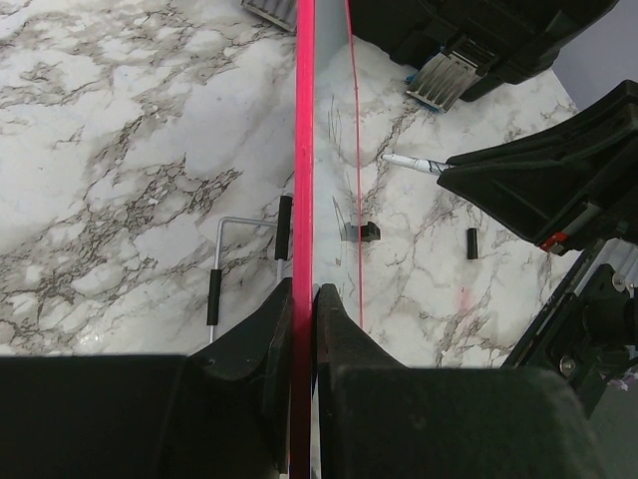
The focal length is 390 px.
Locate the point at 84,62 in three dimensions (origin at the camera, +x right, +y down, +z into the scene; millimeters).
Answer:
(-223, -171, 362)

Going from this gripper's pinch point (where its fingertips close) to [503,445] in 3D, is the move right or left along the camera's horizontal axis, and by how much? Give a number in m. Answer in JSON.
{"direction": "right", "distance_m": 0.021}

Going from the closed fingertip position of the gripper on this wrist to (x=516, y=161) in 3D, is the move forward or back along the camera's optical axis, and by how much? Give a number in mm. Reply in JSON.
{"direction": "forward", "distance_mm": 108}

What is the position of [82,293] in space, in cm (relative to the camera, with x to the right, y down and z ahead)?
(-20.3, 4.2, 32.8)

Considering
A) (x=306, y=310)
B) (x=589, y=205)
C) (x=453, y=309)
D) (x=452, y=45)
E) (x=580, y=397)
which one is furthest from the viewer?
(x=580, y=397)

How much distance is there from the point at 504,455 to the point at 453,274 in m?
0.48

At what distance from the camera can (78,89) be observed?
356 millimetres

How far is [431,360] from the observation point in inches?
17.77

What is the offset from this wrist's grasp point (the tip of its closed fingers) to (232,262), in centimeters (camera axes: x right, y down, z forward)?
(-8.1, 0.0, 23.3)

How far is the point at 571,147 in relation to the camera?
23.6 centimetres

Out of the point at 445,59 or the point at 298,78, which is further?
the point at 445,59

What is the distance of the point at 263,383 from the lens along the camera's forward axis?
0.231 feet

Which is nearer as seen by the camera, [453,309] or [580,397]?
[453,309]

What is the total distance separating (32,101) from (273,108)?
0.22 meters

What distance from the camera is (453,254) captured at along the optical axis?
492 mm

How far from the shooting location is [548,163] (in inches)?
9.51

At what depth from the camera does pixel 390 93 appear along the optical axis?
1.638 feet

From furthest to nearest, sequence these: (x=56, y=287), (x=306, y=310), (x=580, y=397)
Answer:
(x=580, y=397), (x=56, y=287), (x=306, y=310)

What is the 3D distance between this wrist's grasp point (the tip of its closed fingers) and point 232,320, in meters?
0.24

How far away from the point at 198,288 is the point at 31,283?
13.3 centimetres

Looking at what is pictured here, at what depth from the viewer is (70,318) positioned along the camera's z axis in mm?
322

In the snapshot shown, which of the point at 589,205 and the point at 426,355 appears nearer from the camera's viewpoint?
the point at 589,205

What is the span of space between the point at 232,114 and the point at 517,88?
1.489ft

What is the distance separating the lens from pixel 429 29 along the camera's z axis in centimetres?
41.6

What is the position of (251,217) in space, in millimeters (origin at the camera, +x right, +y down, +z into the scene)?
(-71, -28, 398)

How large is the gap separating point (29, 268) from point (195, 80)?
0.769 ft

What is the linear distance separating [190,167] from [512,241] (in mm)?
428
